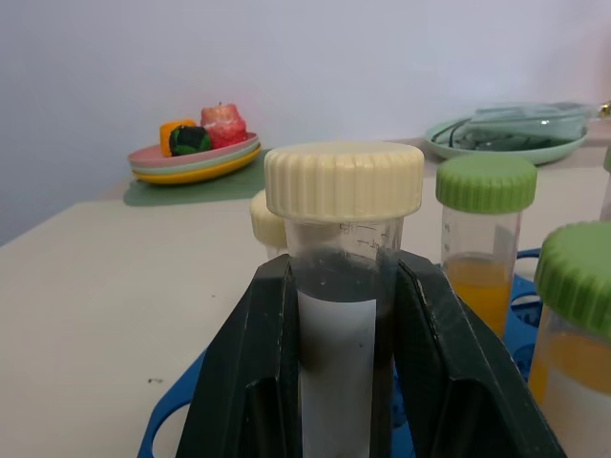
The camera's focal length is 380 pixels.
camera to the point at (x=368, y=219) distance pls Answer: 0.071 m
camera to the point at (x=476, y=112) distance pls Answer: 0.571 m
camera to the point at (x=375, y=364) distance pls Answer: 0.083 m
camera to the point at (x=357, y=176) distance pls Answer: 0.068 m
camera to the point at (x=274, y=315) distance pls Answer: 0.069 m
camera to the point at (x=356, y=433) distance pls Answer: 0.087 m
